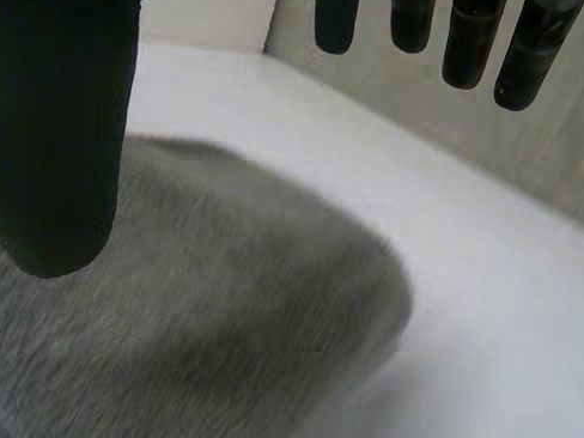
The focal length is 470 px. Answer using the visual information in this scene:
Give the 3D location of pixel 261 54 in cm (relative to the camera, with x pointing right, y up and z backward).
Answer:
(-6.0, 33.1, -94.9)

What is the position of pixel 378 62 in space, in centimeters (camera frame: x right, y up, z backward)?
(14.7, 26.4, -78.5)

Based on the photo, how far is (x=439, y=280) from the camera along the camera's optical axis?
1.205ft

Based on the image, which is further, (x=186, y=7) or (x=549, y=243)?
(x=186, y=7)

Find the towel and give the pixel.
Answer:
[181,339]

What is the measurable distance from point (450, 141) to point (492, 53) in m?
0.139

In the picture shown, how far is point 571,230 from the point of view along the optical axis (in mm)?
585

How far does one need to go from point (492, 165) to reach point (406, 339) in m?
0.466

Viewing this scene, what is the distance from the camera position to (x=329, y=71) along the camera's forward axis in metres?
0.861

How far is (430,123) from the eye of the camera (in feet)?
2.412

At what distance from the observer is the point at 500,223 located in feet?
1.707

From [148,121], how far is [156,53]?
0.968 ft

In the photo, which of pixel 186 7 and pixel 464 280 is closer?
pixel 464 280

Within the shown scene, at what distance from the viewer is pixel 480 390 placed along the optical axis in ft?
0.897

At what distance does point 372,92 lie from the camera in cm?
80.2

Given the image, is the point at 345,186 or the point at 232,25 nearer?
the point at 345,186

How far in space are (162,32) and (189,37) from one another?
54 millimetres

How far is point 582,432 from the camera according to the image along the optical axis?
0.267 m
